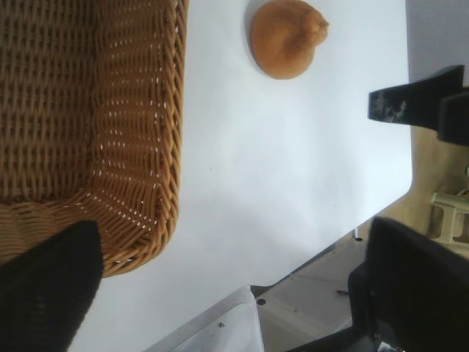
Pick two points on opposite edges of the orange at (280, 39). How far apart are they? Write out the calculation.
Physical size ~ 8.7 cm
Opposite edges: (246, 39), (325, 39)
Size in the image = 325 - 246 = 79 px
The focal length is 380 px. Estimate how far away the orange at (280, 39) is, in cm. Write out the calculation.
Depth = focal length * physical size / size in the image = 380 * 8.7 / 79 = 41.8 cm
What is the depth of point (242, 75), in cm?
42.1
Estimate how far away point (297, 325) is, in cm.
131.4
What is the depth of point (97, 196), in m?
0.30
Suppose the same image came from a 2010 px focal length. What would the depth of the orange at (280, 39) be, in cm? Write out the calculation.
Depth = focal length * physical size / size in the image = 2010 * 8.7 / 79 = 221.4 cm
